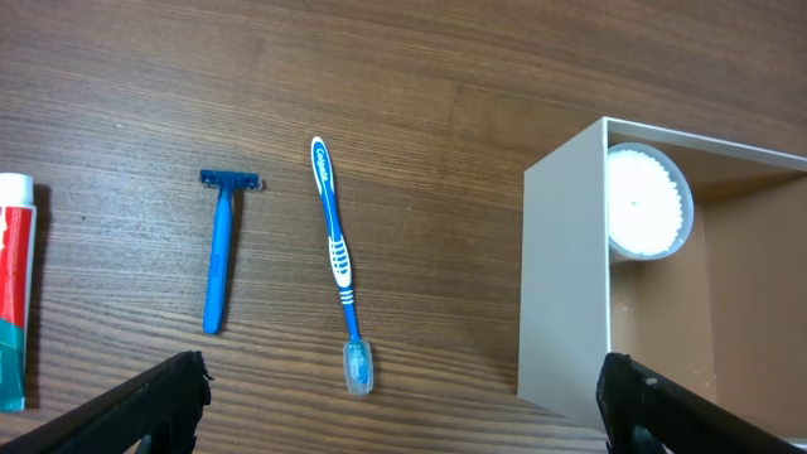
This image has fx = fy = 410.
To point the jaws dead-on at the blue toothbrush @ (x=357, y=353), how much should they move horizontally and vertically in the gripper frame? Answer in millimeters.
31 to the left / 125 down
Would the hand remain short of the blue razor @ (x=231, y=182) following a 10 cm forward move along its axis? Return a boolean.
True
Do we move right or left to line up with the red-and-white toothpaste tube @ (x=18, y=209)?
left
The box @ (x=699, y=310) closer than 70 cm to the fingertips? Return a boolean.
True
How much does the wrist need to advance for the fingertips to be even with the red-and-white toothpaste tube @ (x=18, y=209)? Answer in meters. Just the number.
0.160
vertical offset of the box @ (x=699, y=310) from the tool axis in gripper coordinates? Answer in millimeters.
150 down
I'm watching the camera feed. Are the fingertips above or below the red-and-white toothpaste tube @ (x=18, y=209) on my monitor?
Below
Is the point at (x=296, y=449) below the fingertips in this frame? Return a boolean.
True
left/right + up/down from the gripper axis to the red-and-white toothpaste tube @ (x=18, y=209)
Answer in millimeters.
239 to the left / 28 down
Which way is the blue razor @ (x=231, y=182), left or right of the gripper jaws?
left
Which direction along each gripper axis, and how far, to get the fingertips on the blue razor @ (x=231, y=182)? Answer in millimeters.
121 to the left / 25 down / 201 forward
